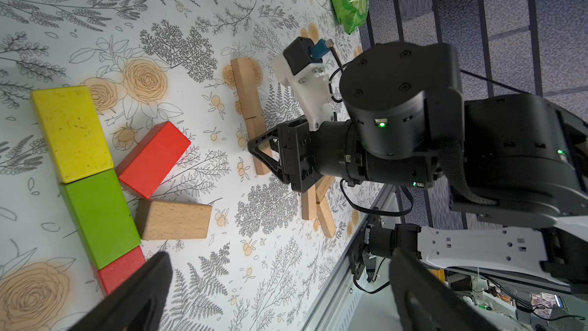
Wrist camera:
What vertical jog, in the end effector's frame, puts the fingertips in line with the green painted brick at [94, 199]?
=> 23 millimeters down
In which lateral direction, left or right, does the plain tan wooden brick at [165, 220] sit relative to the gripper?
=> left
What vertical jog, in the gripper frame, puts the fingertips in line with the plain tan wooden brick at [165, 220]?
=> 61 millimeters down
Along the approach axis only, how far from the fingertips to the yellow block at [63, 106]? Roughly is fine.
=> 80 millimeters
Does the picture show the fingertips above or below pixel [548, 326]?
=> above
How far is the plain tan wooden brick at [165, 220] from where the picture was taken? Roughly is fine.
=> 193 millimeters
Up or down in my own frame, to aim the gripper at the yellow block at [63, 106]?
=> up
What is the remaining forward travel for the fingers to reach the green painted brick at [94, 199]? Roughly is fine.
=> 60 millimeters
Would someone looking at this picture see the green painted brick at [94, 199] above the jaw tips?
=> yes
